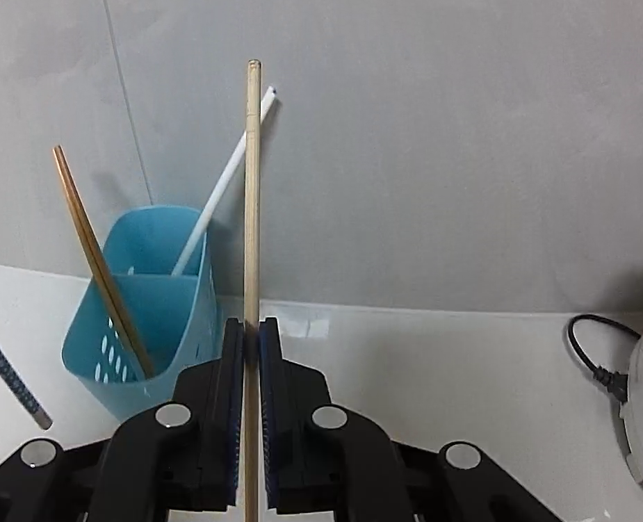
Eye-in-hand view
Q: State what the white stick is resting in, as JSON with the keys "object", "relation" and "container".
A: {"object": "white stick", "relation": "in", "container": "blue holder"}
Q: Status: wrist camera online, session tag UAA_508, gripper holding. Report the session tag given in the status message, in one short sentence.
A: The session tag is UAA_508.
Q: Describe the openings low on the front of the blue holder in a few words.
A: Small elongated slots
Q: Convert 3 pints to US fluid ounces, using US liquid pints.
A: 48 US fluid ounces
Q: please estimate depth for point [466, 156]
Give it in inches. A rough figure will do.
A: 11
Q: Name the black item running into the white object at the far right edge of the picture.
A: A power cord
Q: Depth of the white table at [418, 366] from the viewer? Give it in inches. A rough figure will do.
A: 15
